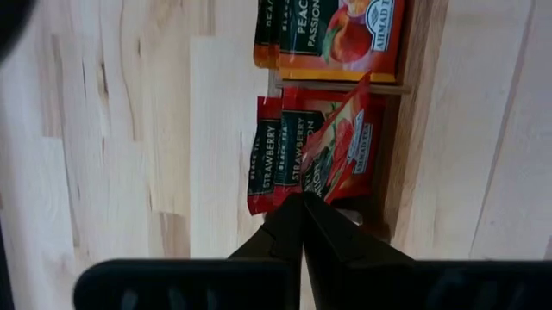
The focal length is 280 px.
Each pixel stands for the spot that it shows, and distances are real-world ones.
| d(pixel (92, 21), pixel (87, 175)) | 5 inches. |
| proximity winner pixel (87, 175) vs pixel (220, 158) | Pixel (220, 158). |
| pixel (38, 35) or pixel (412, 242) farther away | Pixel (38, 35). |
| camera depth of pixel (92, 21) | 9 inches. |
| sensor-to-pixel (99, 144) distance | 10 inches. |
